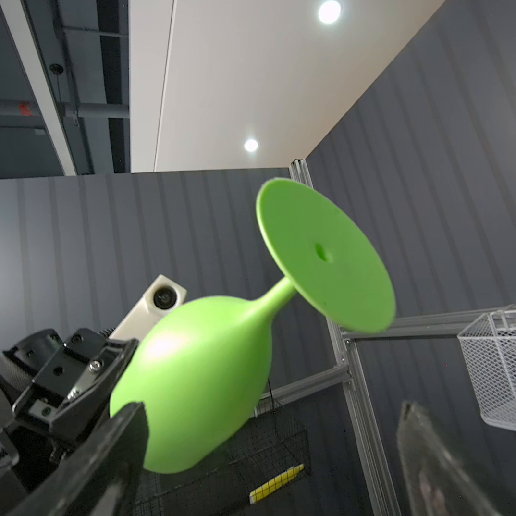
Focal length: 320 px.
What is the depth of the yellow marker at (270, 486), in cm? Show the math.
Actual size ≈ 11.4 cm
Edges: (249, 500), (304, 466)
Apparent size = √((304 - 249)² + (500 - 466)²) = 65 px
Depth = focal length · actual size / apparent size = 320 · 11.4 / 65 = 56.1 cm
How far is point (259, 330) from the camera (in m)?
0.166
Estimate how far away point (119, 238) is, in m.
0.736
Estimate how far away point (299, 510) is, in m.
0.727
